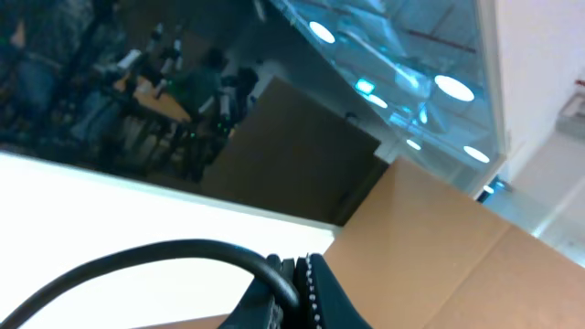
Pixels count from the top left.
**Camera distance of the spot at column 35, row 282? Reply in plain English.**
The spot at column 35, row 282 is at a depth of 20.4 inches.

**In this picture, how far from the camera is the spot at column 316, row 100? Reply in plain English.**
The camera is separated from the spot at column 316, row 100 by 31.0 inches.

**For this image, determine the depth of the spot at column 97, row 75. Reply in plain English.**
The camera sees the spot at column 97, row 75 at a depth of 18.2 inches.

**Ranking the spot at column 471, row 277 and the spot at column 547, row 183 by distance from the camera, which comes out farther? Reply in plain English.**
Of the spot at column 471, row 277 and the spot at column 547, row 183, the more remote from the camera is the spot at column 547, row 183.

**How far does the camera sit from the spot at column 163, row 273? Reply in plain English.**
The depth at the spot at column 163, row 273 is 27.5 inches.

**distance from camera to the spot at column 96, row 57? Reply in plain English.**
The spot at column 96, row 57 has a depth from the camera of 17.7 inches.

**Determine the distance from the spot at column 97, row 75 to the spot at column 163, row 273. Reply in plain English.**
The Euclidean distance from the spot at column 97, row 75 to the spot at column 163, row 273 measures 18.3 inches.

